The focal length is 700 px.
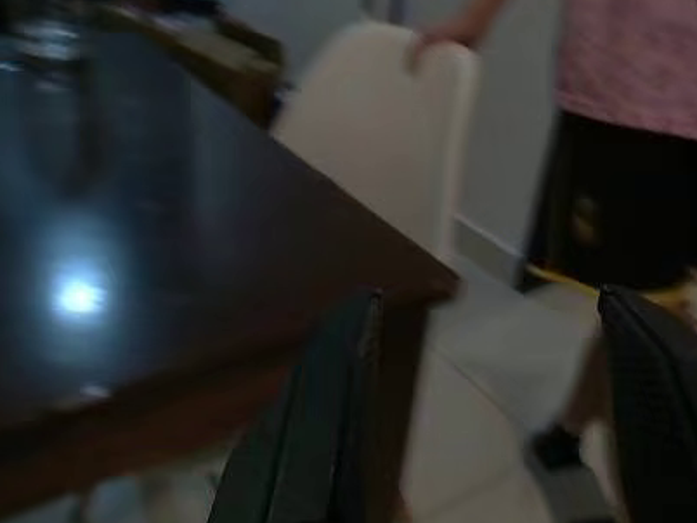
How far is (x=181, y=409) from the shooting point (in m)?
0.407

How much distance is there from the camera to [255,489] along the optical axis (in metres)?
0.076

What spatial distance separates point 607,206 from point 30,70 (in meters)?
0.739

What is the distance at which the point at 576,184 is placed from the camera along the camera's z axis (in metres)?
0.916

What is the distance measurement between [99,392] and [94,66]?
2.144 ft

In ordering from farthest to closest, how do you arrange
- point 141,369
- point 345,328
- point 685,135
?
point 685,135 → point 141,369 → point 345,328

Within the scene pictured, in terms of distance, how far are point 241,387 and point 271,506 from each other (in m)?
0.357

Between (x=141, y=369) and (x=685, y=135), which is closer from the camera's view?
(x=141, y=369)

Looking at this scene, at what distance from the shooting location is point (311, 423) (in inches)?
3.27

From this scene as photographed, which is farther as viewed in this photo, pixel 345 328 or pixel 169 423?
pixel 169 423

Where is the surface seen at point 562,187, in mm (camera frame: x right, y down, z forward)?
(293, -101, 937)

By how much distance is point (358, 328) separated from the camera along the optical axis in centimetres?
10.0

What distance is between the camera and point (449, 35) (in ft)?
2.947

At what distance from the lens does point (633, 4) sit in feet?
2.641

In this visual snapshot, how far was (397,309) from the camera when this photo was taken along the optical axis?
476 millimetres

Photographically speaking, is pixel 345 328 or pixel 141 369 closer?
pixel 345 328

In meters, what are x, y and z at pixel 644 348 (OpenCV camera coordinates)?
(0.039, 0.012, 0.091)

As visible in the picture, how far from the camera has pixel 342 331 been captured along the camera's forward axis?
99mm

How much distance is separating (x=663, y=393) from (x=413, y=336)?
420 mm

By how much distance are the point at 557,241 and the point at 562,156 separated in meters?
0.121

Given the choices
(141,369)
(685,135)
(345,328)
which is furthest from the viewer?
(685,135)

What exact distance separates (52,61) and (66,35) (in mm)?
46

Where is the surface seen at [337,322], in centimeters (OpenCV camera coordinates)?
(-0.1, 0.9, 10.1)
